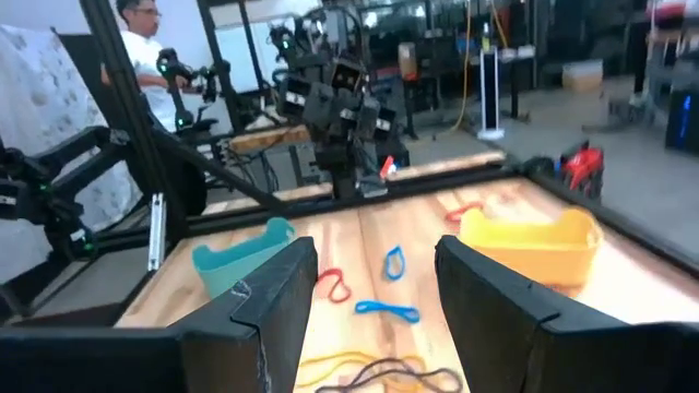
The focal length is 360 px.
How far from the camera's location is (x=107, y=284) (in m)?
0.54

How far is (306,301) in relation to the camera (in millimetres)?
93

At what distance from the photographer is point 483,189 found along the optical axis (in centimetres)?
68.1

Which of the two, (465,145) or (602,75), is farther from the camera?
(602,75)

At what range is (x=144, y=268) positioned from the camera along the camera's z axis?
57.4cm

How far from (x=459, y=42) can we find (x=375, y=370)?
360.6 cm

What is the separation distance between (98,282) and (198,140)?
1.006 feet

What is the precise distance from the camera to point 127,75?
23.91 inches

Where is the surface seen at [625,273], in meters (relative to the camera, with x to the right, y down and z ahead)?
(0.325, 0.094, 0.411)

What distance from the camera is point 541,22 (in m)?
4.26

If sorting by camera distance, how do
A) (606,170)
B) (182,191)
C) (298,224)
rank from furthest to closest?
(606,170), (182,191), (298,224)

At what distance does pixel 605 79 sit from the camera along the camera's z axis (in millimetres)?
4372

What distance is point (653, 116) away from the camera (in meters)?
3.34

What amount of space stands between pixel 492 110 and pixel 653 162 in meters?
1.41

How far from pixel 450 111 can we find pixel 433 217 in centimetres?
386.5

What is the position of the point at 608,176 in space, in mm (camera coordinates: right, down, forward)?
(1991, -129, 2684)

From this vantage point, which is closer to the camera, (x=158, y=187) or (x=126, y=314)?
(x=126, y=314)
